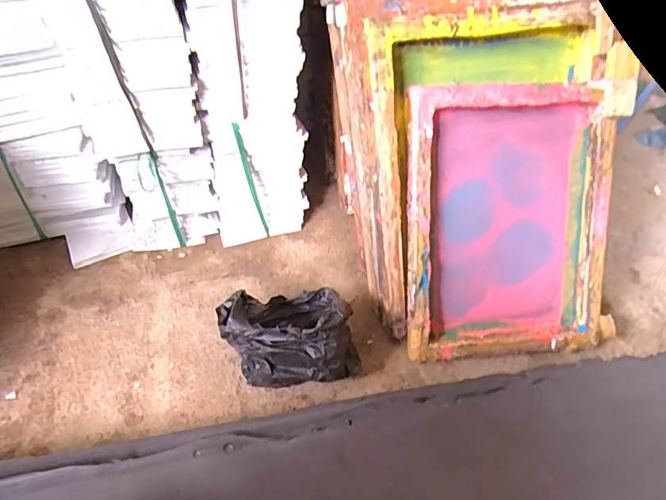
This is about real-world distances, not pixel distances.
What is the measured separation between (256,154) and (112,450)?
47.0 cm

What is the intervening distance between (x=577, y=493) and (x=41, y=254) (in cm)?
88.3

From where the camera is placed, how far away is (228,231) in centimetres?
85.4

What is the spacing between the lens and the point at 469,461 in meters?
0.53

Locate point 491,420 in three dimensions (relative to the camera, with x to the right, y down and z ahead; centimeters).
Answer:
(19.3, 20.7, 55.8)

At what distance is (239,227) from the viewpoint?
0.85 meters

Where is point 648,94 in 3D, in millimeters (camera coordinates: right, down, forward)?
(784, -385, 1138)

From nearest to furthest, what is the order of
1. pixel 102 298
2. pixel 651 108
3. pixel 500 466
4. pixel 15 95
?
1. pixel 500 466
2. pixel 15 95
3. pixel 102 298
4. pixel 651 108

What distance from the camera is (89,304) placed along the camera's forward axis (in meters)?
0.75

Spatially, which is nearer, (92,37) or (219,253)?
(92,37)

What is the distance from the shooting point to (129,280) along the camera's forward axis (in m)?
0.80

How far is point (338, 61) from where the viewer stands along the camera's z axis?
26.31 inches

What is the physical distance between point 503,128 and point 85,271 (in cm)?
71.5

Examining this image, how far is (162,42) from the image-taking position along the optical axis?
23.31 inches

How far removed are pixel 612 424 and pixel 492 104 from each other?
43.1cm

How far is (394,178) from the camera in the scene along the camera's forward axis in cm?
61.4

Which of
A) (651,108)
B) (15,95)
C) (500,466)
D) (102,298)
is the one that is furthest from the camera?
(651,108)

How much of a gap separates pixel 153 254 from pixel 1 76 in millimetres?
340

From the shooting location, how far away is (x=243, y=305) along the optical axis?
63.3cm

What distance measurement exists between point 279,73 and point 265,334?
1.230 ft

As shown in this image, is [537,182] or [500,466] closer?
[500,466]

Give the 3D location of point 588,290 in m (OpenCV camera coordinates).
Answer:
(0.382, 0.060, 0.684)

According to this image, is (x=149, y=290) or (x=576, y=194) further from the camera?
(x=149, y=290)
